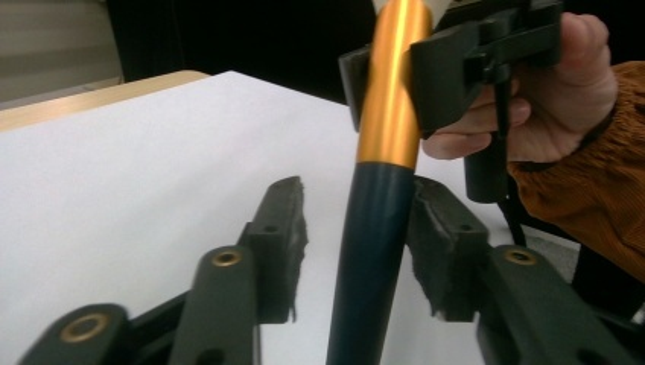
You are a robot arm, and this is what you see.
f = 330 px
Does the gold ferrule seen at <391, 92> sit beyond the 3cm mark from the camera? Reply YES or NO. YES
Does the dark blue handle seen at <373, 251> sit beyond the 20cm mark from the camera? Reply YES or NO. NO
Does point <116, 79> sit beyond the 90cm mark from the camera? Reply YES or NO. YES
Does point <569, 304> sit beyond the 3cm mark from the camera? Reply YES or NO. YES
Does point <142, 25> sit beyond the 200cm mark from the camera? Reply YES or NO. NO
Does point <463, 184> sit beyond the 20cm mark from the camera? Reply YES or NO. YES
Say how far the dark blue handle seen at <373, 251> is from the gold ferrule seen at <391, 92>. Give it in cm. 3.9cm
